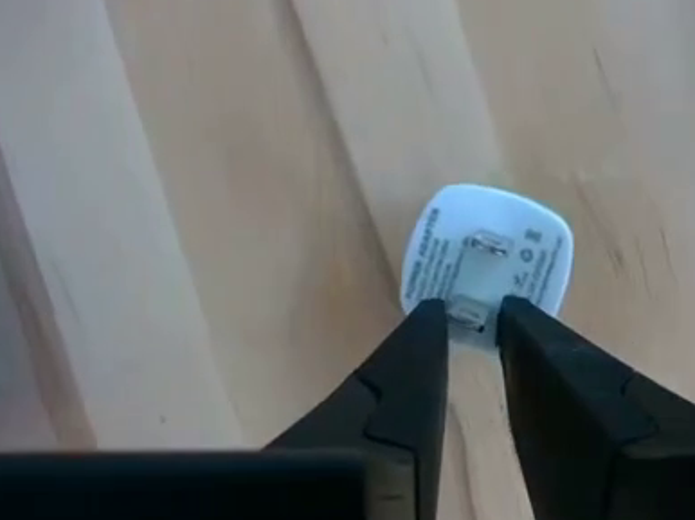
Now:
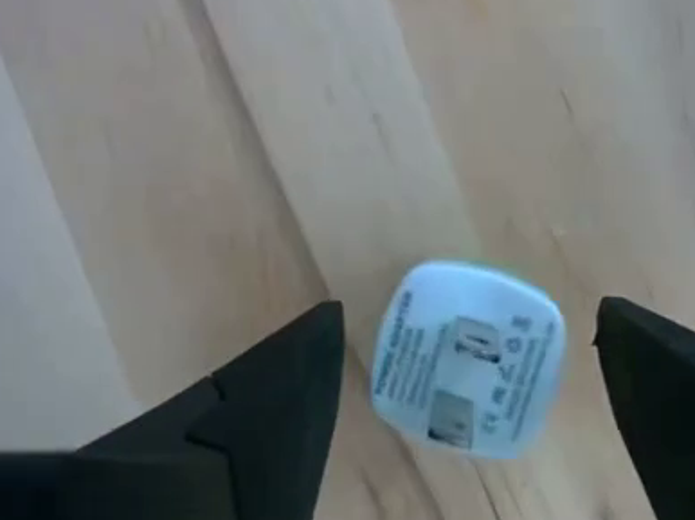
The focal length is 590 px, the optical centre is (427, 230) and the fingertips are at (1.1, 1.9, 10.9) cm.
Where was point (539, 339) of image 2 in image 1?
[549, 251]
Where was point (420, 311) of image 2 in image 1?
[446, 225]
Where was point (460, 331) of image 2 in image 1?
[480, 242]
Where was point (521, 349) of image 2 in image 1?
[533, 259]
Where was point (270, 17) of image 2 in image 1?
out of view
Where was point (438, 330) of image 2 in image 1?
[461, 241]
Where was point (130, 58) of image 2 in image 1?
[211, 3]
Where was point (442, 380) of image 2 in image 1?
[463, 285]
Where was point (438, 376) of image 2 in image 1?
[460, 282]
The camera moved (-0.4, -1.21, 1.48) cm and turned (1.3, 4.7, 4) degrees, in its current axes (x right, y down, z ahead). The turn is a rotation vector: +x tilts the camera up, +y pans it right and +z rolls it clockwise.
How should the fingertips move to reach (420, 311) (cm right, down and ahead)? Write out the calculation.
Same point in image 1: (446, 225)
Lens distortion: small
Without the rotation = (446, 225) rotated by (-1.3, -4.7, -4) degrees = (398, 239)
Parallax in y = 239 - 311 = -72 px
Pixels from centre = 239 - 230 = 9 px
Depth = (focal length · move down - pixels from centre · move ahead) / parallax = (590 · (-1.21) - 9 · 1.48) / (-72) = (-713.9 - 13.32) / (-72) = -727.22 / (-72) = 10.1 cm
Right of the camera = (x - centre x) · depth / focal length = (420 - 427) · 10.1 / 590 = -0.1 cm
Down from the camera = (y - centre y) · depth / focal length = (311 - 230) · 10.1 / 590 = 1.4 cm
From the fingertips = (right, down, depth) - fingertips = (-0.1, 1.4, 10.1) - (1.1, 1.9, 10.9) = (-1.2, -0.5, -0.8) cm
Is that point where the fingertips would close? yes
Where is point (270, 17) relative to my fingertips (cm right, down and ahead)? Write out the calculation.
Same point in image 1: out of view, so can't triangulate
Estimated depth ≈ 12.9 cm
Right of the camera = (x - centre x) · depth / focal length = (270 - 427) · 12.9 / 590 = -3.4 cm
Down from the camera = (y - centre y) · depth / focal length = (17 - 230) · 12.9 / 590 = -4.7 cm
From the fingertips = (right, down, depth) - fingertips = (-3.4, -4.7, 12.9) - (1.1, 1.9, 10.9) = (-4.5, -6.6, 2.0) cm
Is that point where the fingertips would close? no
